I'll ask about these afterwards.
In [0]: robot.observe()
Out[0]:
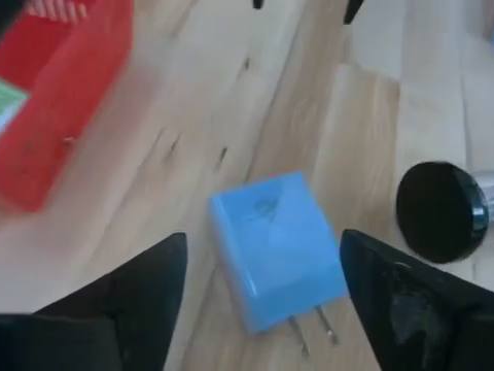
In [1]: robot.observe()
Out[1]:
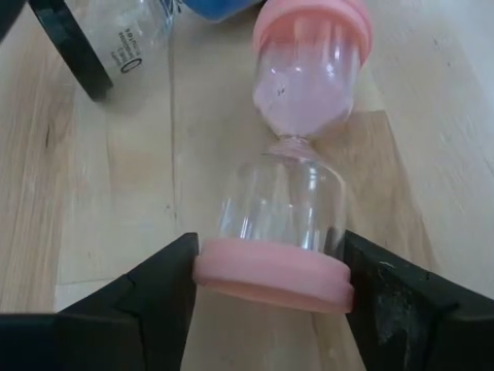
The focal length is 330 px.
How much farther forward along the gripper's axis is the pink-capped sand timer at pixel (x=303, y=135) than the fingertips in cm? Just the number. 1.4
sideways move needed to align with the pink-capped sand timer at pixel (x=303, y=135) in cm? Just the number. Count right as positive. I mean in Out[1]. 1.2
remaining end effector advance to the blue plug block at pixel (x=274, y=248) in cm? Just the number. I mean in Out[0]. 2.9
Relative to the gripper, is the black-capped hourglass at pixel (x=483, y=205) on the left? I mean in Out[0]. No
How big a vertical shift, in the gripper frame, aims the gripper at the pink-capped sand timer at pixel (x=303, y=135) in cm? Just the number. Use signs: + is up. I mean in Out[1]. 3.4
